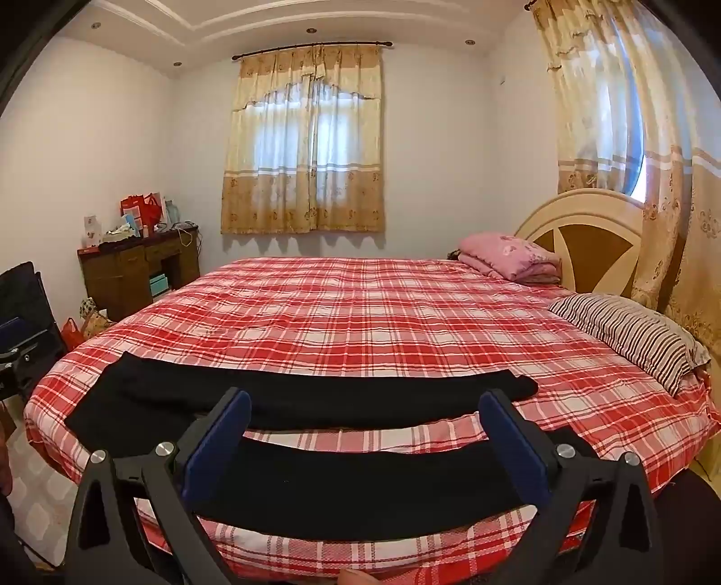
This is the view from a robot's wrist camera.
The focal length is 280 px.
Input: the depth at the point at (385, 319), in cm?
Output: 73.5 cm, roughly.
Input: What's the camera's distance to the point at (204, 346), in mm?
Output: About 559 mm.
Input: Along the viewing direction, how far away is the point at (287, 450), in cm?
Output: 31.3 cm from the camera.
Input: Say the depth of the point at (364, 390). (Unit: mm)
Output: About 437 mm from the camera.
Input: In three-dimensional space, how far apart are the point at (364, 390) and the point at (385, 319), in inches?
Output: Around 12.6 in.
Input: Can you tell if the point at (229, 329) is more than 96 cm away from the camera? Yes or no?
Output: No
